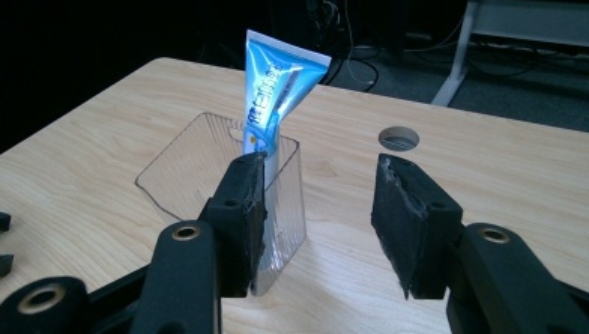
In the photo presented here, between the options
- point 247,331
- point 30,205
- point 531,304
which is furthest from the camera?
point 30,205

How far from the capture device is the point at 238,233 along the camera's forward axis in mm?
74

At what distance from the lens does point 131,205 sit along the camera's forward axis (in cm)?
39.2

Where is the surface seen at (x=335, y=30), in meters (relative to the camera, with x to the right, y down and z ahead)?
(0.236, -0.776, 1.861)

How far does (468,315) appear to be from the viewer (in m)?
0.067

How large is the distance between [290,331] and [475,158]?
275 millimetres

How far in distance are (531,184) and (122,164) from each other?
49.7 cm

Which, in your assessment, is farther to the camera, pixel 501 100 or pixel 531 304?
pixel 501 100

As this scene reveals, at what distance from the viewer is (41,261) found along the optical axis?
1.152 ft

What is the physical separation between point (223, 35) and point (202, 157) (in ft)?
4.634

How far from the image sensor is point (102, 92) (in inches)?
24.32

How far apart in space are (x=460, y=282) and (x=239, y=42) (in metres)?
1.722

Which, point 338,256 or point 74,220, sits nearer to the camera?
point 338,256

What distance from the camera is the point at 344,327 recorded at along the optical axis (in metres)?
0.260

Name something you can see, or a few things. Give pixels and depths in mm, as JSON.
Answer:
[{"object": "tube", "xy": [272, 94], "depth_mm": 215}, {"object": "holder", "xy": [202, 169], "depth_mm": 319}]

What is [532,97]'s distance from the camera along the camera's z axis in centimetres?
144.5

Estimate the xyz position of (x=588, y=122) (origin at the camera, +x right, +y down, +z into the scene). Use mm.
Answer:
(1172, -177, 1296)

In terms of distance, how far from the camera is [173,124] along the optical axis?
50.6 centimetres
